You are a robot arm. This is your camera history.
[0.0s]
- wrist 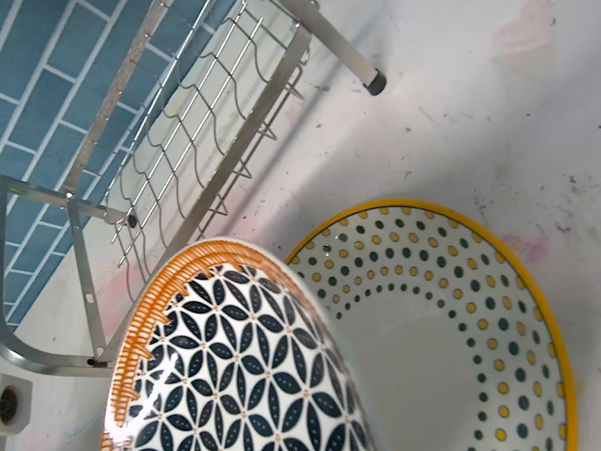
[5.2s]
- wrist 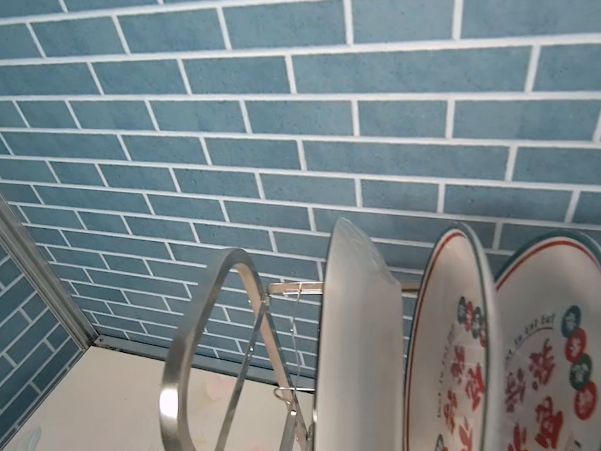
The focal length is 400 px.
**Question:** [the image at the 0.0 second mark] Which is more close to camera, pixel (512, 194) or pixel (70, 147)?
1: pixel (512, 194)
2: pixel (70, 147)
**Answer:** 1

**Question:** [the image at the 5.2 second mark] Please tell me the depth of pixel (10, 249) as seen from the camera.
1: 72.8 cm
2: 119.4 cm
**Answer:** 1

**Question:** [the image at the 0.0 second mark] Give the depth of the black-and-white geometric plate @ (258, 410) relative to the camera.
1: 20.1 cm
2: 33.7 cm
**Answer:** 1

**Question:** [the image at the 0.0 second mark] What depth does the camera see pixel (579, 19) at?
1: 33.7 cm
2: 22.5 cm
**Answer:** 2

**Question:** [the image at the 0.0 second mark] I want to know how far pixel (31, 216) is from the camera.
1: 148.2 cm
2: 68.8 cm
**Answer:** 2

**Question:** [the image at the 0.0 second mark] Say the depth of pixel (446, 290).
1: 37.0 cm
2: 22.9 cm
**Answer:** 2

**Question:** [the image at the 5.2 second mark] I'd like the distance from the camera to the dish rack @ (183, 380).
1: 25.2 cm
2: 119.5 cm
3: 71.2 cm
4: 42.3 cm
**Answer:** 1

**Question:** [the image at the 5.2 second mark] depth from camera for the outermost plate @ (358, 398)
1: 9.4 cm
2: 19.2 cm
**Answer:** 2

